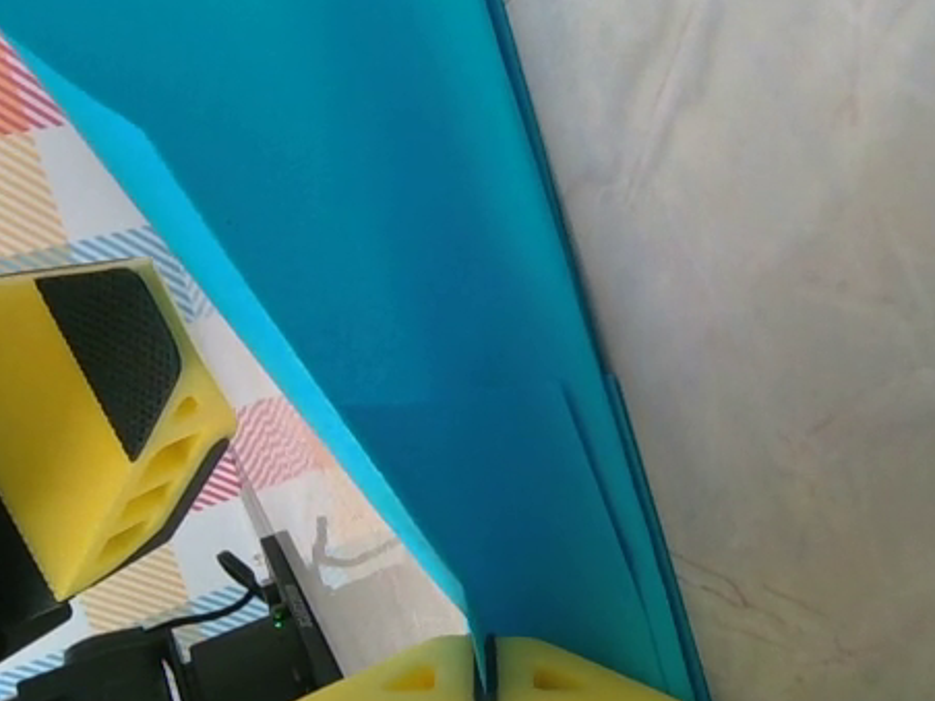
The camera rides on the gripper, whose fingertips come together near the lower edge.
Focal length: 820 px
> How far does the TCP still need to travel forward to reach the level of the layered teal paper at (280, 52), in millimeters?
~9 millimeters
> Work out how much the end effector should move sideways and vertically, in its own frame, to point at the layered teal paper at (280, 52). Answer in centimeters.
left by 2 centimeters, up by 7 centimeters
